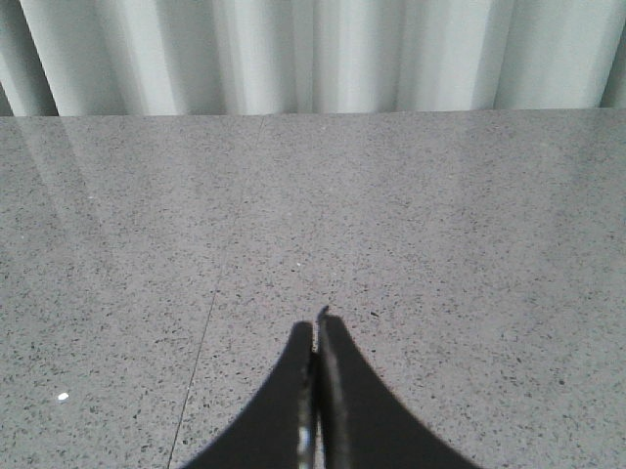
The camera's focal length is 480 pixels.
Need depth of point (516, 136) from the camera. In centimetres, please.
Approximately 57.9 centimetres

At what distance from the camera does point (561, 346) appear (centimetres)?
Approximately 33.0 centimetres

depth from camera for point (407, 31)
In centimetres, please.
Approximately 61.5 centimetres

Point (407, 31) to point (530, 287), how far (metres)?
Approximately 0.381 metres

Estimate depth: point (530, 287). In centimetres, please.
Approximately 37.5 centimetres

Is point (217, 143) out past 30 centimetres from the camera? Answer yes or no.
Yes

